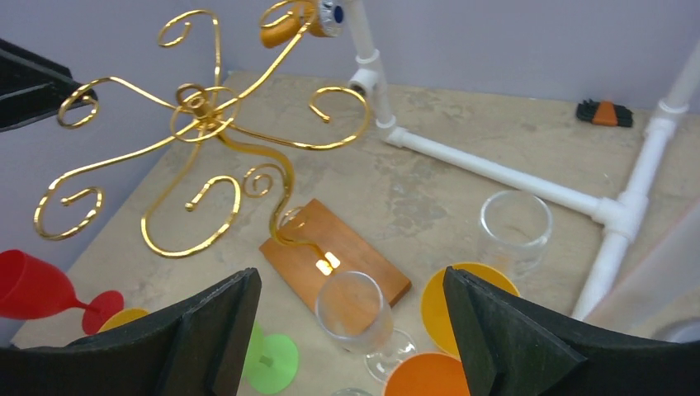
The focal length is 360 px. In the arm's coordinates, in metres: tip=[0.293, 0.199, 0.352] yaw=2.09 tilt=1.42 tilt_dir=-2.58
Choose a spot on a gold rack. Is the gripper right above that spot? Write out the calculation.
Gold rack: at (196, 105)
Spot straight below the gripper: (411, 387)
Gap right in the image ≈ -0.117 m
Gap up in the image ≈ 0.160 m
Image right, in the arm's axes = (cos(yaw), sin(yaw)) = (cos(2.09), sin(2.09)) = (-0.496, 0.868)
Image up, in the arm's axes = (-sin(yaw), cos(yaw)) = (-0.868, -0.496)
Move = gap right × image right + gap up × image up = -0.117 × (-0.496, 0.868) + 0.160 × (-0.868, -0.496) = (-0.081, -0.181) m
Target = tip + move = (0.293, 0.199) + (-0.081, -0.181) = (0.212, 0.018) m
Distance to move = √((-0.081)² + (-0.181)²) = 0.198 m
Lined up (within 0.02 m)? 0.198 ≥ 0.02, so no
